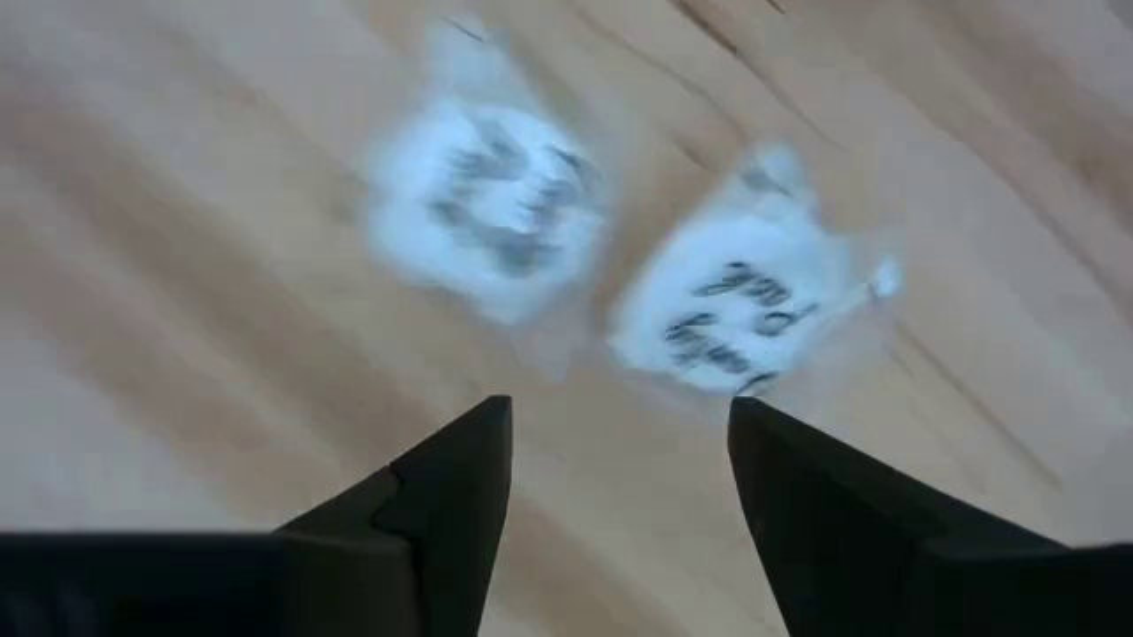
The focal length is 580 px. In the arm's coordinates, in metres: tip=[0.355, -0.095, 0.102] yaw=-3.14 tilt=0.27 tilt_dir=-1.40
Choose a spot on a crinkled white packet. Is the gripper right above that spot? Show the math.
Crinkled white packet: at (737, 294)
Going straight down, the gripper lands at: (607, 341)
Offset right in the image ≈ 0.040 m
Offset up in the image ≈ 0.020 m
Image right, in the arm's axes = (cos(yaw), sin(yaw)) = (cos(-3.14), sin(-3.14)) = (-1.000, -0.002)
Image up, in the arm's axes = (-sin(yaw), cos(yaw)) = (0.002, -1.000)
Move = offset right * image right + offset up * image up = 0.040 * (-1.000, -0.002) + 0.020 * (0.002, -1.000) = (-0.040, -0.020) m
Target = tip + move = (0.355, -0.095) + (-0.040, -0.020) = (0.315, -0.115) m
Distance to move = sqrt((-0.040)^2 + (-0.020)^2) = 0.045 m
Lined up (within 0.02 m)? 0.045 >= 0.02, so no
